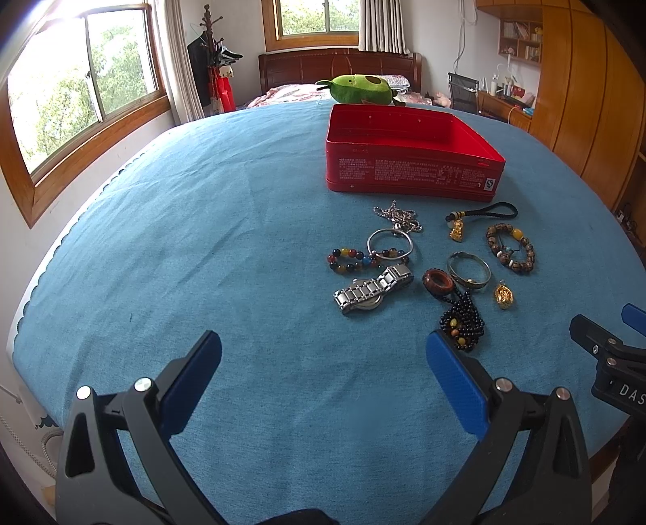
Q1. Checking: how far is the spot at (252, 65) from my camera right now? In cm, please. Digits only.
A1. 201

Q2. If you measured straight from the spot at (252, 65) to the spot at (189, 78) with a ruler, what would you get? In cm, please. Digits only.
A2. 99

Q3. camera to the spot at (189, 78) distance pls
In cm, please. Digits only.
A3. 137

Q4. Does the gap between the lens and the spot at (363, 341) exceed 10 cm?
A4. yes

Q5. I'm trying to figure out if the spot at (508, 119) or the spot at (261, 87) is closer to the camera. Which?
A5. spot at (508, 119)

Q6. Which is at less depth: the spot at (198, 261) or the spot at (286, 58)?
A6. spot at (198, 261)

